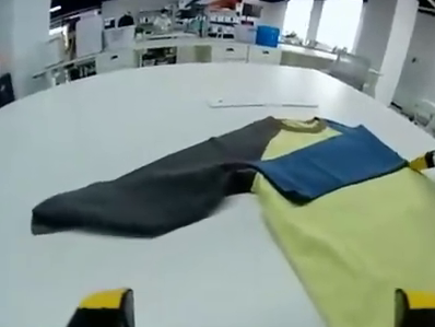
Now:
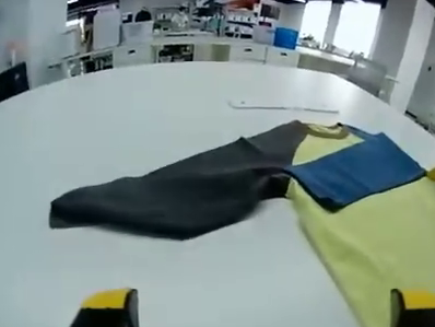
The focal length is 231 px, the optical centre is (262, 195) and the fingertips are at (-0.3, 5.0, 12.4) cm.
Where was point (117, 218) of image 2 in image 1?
[92, 221]
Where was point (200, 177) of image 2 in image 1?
[169, 177]
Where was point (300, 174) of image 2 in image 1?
[267, 169]
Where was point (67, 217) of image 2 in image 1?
[47, 222]
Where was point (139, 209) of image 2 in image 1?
[112, 211]
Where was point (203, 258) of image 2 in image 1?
[171, 255]
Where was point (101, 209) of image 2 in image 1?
[78, 213]
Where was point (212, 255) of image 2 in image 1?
[179, 252]
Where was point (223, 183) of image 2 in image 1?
[191, 181]
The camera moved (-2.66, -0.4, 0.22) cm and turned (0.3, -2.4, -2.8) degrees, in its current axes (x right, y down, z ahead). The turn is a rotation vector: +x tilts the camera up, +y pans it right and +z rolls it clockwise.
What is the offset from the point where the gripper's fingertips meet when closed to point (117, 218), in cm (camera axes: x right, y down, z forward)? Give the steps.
In image 1: (92, 221)
Lens distortion: too large to triangulate
Depth ≈ 19.9 cm
Right of the camera ≈ -14.7 cm
Down from the camera ≈ 2.3 cm
Offset = (right, down, depth) − fingertips = (-14.7, 2.3, 19.9) − (-0.3, 5.0, 12.4) = (-14.4, -2.7, 7.5) cm
Would the fingertips close on that exact spot? no
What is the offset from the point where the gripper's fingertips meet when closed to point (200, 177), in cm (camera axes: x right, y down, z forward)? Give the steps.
In image 1: (169, 177)
Lens distortion: too large to triangulate
Depth ≈ 26.7 cm
Right of the camera ≈ -7.4 cm
Down from the camera ≈ -2.1 cm
Offset = (right, down, depth) − fingertips = (-7.4, -2.1, 26.7) − (-0.3, 5.0, 12.4) = (-7.1, -7.1, 14.3) cm
Would the fingertips close on that exact spot? no
